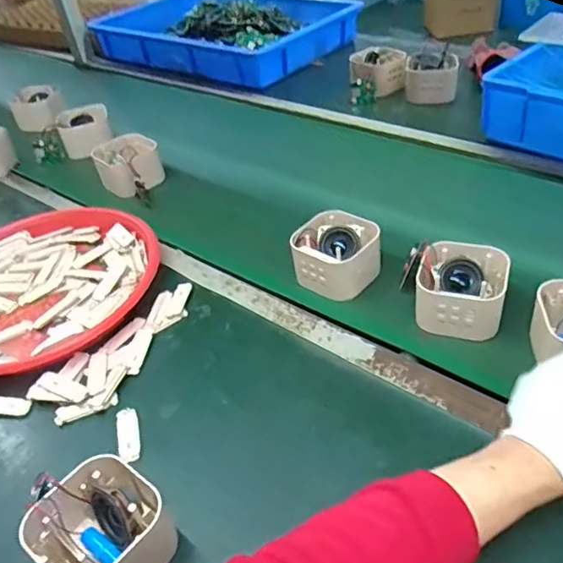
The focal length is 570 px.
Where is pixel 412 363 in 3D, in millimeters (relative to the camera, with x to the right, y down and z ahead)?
(130, 82, 562)

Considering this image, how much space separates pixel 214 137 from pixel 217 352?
2.717ft

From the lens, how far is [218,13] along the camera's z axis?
4.309 ft

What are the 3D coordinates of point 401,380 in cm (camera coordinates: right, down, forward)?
(11.6, 9.7, 54.9)

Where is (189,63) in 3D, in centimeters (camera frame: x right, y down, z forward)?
(-20.1, -47.7, 126.9)

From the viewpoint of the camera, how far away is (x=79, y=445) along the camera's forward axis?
54.9 cm

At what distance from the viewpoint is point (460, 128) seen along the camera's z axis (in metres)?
1.08

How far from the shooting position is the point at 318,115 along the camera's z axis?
1.06m

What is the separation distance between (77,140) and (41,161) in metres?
0.07

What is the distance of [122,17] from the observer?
145.0 centimetres

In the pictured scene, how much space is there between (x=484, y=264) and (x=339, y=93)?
82.0cm

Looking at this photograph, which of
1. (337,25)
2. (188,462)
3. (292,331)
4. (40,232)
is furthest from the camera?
(337,25)

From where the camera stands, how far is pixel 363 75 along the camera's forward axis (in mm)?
1043

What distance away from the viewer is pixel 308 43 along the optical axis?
1.21m

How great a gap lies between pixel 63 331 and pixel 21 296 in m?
0.11

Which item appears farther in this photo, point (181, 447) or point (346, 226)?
point (346, 226)

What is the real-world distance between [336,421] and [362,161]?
93.3 centimetres

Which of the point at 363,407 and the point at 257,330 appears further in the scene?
the point at 257,330

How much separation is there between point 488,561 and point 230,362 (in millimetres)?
303

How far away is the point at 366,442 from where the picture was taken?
49.8 cm

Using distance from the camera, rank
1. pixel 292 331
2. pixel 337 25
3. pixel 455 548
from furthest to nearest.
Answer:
pixel 337 25 > pixel 292 331 > pixel 455 548

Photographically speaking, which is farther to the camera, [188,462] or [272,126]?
[272,126]

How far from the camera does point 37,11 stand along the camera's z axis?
191.7cm
